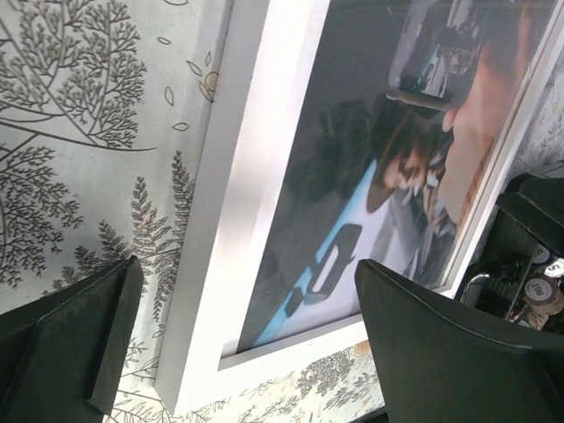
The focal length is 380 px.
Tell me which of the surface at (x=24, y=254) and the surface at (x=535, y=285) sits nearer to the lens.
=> The surface at (x=24, y=254) is closer to the camera.
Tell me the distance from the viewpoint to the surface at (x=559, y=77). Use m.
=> Looks like 0.448 m.
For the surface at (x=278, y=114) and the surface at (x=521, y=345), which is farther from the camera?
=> The surface at (x=278, y=114) is more distant.
